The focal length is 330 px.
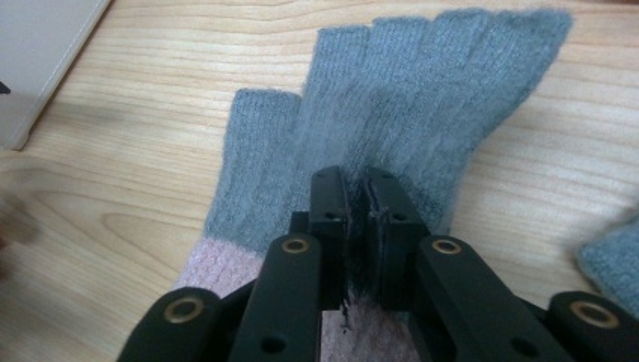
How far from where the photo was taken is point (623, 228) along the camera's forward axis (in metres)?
0.09

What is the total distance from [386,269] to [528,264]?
55 mm

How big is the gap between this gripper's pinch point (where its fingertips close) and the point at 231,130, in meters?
0.05

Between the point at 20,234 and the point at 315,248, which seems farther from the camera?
the point at 20,234

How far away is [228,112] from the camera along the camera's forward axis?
152mm

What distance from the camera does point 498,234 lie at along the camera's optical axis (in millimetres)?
105

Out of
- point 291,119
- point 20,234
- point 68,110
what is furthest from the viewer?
point 68,110

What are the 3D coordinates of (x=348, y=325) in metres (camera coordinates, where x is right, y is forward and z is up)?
(0.007, 0.081, -0.036)

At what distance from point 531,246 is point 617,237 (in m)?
0.02

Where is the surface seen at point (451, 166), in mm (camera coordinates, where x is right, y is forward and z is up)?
(38, 95, 4)

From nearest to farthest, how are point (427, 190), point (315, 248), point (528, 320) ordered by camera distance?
point (528, 320) → point (315, 248) → point (427, 190)

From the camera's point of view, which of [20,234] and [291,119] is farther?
[20,234]

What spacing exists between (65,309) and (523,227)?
179mm

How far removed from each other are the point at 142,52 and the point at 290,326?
19.0 centimetres

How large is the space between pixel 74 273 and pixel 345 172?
0.427 feet

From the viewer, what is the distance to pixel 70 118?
17.9 centimetres

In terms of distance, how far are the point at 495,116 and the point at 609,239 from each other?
0.05 meters

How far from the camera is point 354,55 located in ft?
0.40

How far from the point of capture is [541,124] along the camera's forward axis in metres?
0.11

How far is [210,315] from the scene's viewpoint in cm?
5.5

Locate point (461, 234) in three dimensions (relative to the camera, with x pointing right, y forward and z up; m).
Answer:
(0.046, 0.105, -0.017)

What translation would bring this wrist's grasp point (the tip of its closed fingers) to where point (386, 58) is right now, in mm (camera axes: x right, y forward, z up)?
(14, 0, 49)

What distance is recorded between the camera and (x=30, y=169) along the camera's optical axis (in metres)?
0.17

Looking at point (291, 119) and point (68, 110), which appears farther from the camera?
point (68, 110)

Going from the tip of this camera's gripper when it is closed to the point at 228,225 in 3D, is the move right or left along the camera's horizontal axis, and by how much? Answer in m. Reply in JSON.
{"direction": "left", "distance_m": 0.038}

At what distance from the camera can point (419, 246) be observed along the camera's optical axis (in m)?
0.07

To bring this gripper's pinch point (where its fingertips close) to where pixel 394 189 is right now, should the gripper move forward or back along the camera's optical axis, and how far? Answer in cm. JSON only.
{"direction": "back", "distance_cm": 2.6}
